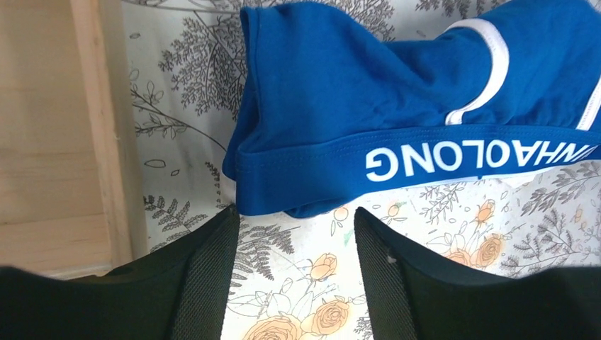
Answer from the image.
How far is the blue fabric near (351, 95) from the end effector fingertips? Reply in plain English. The gap is 60 millimetres.
